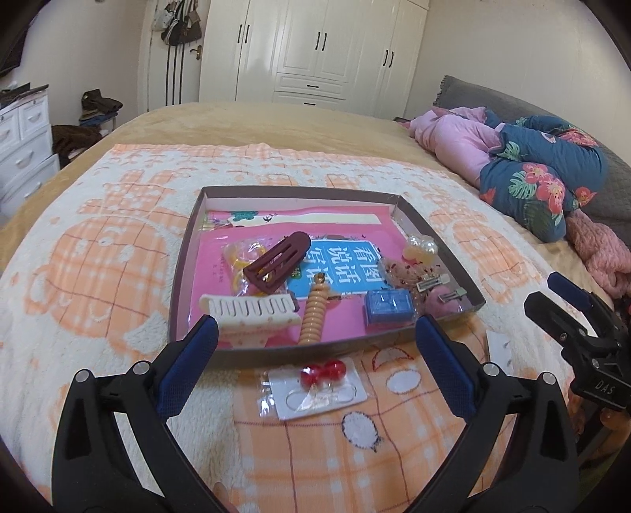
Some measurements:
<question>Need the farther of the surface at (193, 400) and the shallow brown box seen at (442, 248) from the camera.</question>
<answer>shallow brown box seen at (442, 248)</answer>
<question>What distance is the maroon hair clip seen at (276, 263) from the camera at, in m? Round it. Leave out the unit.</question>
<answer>0.23</answer>
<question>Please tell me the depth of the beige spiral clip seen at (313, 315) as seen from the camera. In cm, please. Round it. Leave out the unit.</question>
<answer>20</answer>
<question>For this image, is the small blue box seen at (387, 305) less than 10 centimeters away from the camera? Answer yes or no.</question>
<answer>no</answer>
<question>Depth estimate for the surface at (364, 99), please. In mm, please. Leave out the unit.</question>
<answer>2314</answer>
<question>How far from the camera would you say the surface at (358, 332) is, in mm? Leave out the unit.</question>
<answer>209</answer>
